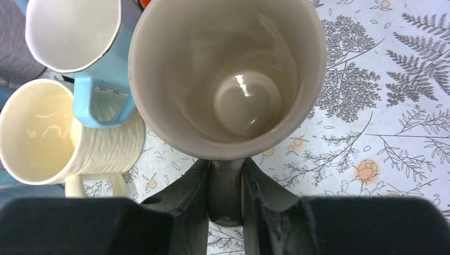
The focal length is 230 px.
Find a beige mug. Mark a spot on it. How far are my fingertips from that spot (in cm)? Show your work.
Where the fingertips would meet: at (225, 158), depth ≈ 14.9 cm
Beige mug: at (227, 58), depth ≈ 15.3 cm
Forward = object depth - fingertip depth = 15.3 - 14.9 = 0.4 cm
Right of the fingertips ≈ 0.1 cm
Down from the fingertips ≈ -6.6 cm
Distance = √(forward² + right² + down²) = √(0.4² + 0.1² + (-6.6)²) = 6.6 cm
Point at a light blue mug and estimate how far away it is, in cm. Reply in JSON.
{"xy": [78, 31], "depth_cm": 19.2}
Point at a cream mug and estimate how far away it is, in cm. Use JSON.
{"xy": [55, 151], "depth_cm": 24.5}
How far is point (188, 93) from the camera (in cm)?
14.5
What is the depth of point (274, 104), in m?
0.160
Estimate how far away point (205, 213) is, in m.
0.112
